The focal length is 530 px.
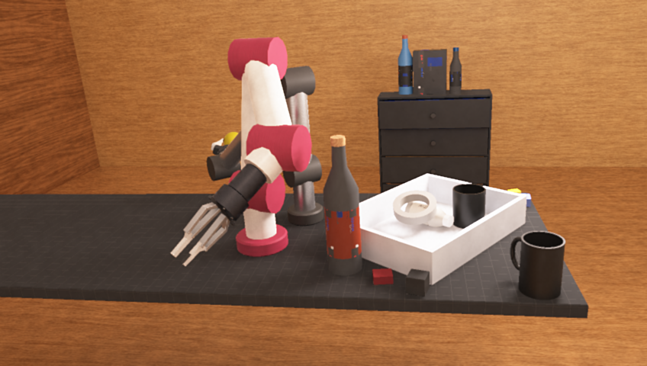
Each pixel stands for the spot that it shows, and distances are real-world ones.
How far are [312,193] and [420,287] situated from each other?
472 mm

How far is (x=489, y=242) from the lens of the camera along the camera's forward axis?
123.7cm

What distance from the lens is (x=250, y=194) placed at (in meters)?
1.063

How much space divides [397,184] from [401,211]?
1.606 m

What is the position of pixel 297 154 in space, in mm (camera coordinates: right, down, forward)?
(-52, -58, 1080)

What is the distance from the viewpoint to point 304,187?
1410 millimetres

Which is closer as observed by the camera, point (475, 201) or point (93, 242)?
point (475, 201)

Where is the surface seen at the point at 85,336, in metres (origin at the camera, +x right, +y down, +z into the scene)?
(-1.010, 0.654, 2.264)

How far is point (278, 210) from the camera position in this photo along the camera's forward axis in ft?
4.185

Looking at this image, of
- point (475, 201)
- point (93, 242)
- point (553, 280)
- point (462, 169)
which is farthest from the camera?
point (462, 169)

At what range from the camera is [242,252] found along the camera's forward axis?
1.283 meters

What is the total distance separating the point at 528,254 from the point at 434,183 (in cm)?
53.0

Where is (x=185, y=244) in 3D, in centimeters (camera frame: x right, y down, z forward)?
(-26.4, 11.7, 101.5)

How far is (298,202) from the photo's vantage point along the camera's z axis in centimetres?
142.7

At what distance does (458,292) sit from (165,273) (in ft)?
2.144

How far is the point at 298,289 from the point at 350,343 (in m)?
1.078

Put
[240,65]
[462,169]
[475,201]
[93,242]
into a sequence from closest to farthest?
[240,65] → [475,201] → [93,242] → [462,169]

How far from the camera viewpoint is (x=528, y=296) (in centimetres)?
103.1

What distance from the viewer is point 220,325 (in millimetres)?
2279

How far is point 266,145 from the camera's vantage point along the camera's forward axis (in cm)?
107.3

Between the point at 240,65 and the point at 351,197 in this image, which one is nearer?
the point at 351,197

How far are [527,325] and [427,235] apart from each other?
42.95 inches

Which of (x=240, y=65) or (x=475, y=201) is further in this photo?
(x=475, y=201)
